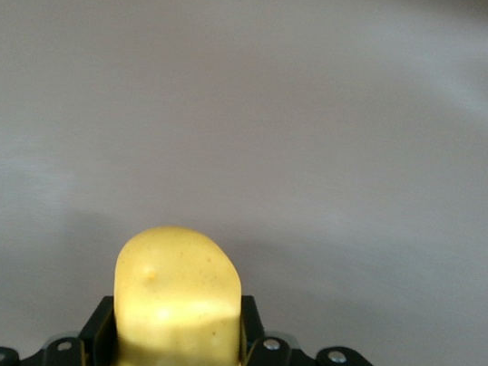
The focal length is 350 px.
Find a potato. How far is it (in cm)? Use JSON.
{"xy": [178, 292], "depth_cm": 13.1}
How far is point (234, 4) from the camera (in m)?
0.265
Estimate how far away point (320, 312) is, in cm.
25.4
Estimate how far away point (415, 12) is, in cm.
27.4
